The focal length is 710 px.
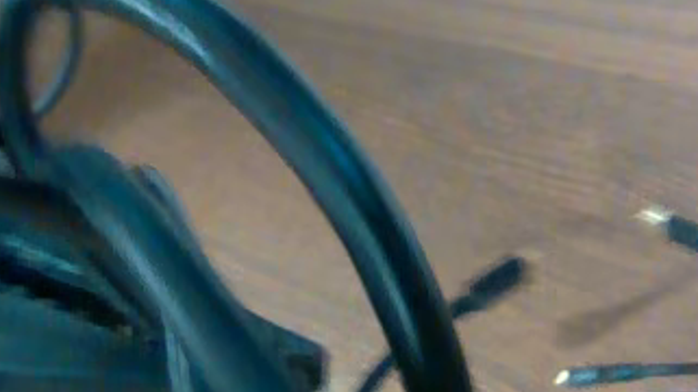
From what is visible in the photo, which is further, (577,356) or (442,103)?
(442,103)

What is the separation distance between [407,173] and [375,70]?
0.114 m

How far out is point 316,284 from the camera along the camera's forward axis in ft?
1.766

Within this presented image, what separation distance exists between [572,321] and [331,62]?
322 mm

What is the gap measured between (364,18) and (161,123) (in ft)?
0.759

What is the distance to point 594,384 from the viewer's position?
416mm

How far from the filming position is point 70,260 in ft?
0.486

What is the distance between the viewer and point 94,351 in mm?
136

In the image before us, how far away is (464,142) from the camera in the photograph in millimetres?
534

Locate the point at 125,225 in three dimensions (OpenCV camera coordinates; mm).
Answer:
(-28, 4, 89)

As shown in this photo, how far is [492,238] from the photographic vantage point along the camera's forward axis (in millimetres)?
488

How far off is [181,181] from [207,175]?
3.0 centimetres

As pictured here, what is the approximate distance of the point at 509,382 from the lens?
439 millimetres

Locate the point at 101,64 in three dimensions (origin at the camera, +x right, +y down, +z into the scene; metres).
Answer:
(-0.287, -0.152, 0.811)

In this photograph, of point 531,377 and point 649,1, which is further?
point 649,1

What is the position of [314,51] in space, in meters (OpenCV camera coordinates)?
(-0.032, -0.135, 0.657)

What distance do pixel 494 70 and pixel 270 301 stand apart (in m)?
0.251

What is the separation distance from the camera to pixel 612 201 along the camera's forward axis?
46.2cm

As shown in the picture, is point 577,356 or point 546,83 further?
point 546,83

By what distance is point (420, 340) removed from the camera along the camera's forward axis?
0.088 m

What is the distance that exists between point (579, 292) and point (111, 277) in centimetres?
35.8

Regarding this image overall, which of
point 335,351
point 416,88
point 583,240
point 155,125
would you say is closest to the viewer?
point 583,240

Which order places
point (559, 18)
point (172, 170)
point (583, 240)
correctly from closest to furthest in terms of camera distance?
1. point (583, 240)
2. point (559, 18)
3. point (172, 170)
